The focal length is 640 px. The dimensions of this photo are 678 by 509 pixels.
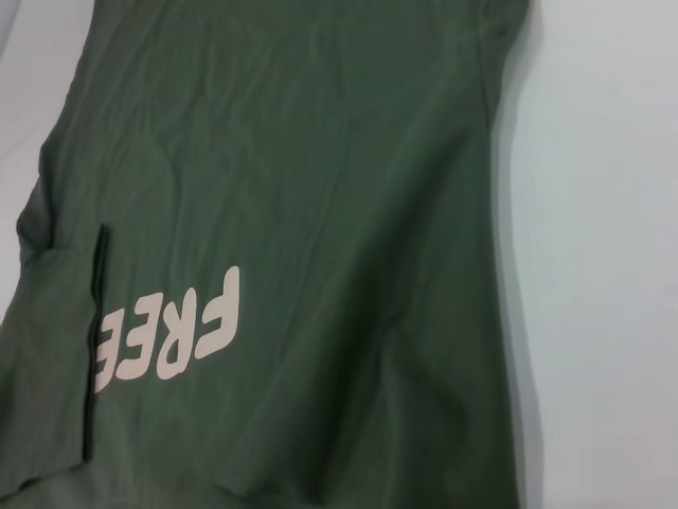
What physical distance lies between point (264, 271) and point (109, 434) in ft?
0.468

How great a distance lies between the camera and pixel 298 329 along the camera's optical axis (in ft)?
0.950

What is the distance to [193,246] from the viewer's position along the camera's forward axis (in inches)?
15.16

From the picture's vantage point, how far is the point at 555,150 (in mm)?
231

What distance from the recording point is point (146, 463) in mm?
332

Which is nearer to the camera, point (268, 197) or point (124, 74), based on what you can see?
point (268, 197)

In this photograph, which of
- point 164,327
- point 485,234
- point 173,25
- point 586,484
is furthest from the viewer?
point 173,25

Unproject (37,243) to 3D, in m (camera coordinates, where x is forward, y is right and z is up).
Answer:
(0.563, -0.267, 0.014)

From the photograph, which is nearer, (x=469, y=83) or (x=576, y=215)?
(x=576, y=215)

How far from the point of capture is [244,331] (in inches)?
12.47

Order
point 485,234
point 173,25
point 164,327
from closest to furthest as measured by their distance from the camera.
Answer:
point 485,234
point 164,327
point 173,25

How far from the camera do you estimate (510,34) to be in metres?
0.266

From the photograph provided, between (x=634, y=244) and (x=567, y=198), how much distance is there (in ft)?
0.098

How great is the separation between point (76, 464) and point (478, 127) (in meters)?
0.306

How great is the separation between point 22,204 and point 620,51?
0.600m

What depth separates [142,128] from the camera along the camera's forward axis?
504 millimetres

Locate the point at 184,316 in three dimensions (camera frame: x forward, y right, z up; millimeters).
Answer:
(361, -90, -32)

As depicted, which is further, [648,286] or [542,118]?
[542,118]

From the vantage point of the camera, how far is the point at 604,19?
238 millimetres

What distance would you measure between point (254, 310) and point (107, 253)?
0.198m

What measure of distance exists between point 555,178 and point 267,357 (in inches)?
5.91

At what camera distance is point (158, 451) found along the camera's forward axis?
0.330 metres

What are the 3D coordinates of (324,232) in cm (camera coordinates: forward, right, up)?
(30.2, -1.0, 1.3)
